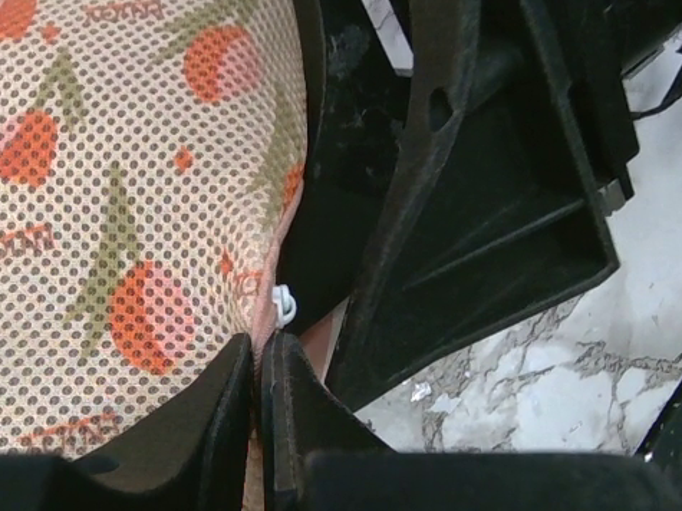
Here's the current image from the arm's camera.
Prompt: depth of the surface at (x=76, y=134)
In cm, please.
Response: 15.5 centimeters

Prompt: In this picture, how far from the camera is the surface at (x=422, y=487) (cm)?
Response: 3.3 centimeters

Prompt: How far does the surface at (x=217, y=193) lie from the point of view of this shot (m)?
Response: 0.160 meters

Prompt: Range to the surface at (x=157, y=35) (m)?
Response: 0.168 meters

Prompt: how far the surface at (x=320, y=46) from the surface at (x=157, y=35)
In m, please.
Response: 0.047 meters

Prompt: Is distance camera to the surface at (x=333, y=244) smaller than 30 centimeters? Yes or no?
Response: yes

